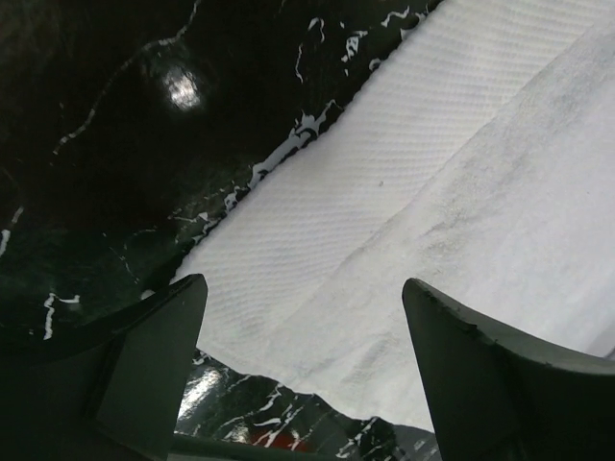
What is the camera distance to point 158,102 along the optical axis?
127mm

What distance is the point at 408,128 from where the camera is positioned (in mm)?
183

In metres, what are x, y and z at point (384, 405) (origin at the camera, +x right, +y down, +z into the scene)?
(0.072, 0.162, 0.352)

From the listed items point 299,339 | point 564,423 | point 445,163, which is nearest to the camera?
point 564,423

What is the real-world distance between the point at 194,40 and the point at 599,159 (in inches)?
12.16

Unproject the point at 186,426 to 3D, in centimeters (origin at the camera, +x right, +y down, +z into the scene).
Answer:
(-7.6, 12.0, 23.1)

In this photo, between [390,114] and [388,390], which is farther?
[388,390]

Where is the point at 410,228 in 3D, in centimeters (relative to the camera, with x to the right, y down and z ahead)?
(6.1, -0.4, 22.6)

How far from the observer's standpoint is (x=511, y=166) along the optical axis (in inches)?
9.36

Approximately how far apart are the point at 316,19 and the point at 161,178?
8.2 centimetres

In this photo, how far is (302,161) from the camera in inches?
6.55

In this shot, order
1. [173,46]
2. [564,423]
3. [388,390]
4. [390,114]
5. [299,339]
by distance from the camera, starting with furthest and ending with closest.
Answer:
1. [388,390]
2. [299,339]
3. [390,114]
4. [173,46]
5. [564,423]

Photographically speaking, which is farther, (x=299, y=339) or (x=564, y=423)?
(x=299, y=339)

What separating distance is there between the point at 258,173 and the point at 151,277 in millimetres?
65

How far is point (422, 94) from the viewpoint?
17.6cm

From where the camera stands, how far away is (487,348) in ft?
0.258

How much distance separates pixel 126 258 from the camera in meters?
0.153

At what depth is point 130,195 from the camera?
0.140 m

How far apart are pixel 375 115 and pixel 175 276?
0.381 feet

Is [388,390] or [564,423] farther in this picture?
[388,390]

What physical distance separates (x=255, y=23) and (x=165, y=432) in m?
0.136

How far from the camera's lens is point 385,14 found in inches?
5.80

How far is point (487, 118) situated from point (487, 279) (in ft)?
0.505
